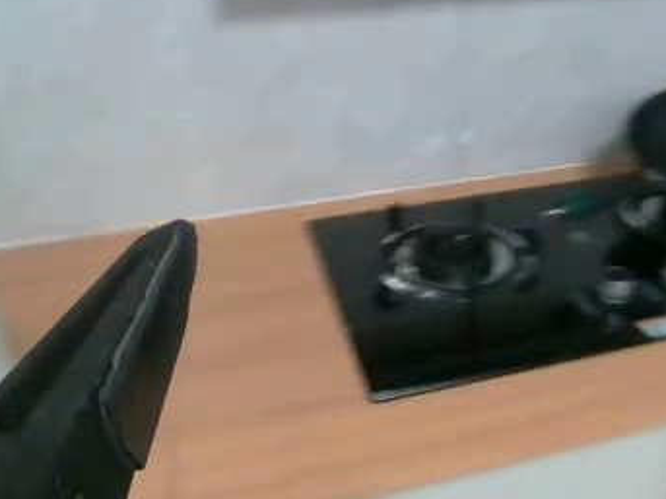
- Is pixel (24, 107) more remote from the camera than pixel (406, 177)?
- No
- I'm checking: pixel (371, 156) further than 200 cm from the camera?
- No
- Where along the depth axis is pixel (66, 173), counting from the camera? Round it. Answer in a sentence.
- It's roughly 98 cm from the lens.
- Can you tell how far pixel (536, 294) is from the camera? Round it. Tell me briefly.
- 76 cm or so.
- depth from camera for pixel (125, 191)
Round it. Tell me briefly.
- Depth: 101 cm.
